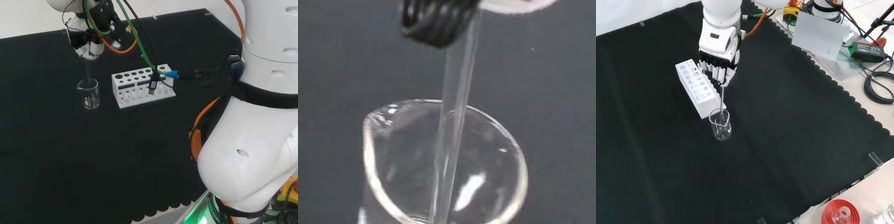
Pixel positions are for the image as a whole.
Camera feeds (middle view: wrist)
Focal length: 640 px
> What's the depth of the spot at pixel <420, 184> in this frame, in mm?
about 316 millimetres
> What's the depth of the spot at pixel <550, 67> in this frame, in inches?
about 17.8 inches
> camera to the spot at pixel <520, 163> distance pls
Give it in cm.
about 26.9 centimetres
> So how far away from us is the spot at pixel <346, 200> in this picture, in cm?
about 35.3 centimetres
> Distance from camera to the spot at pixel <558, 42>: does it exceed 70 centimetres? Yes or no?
no
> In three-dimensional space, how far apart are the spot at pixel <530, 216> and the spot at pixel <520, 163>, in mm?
about 110 millimetres
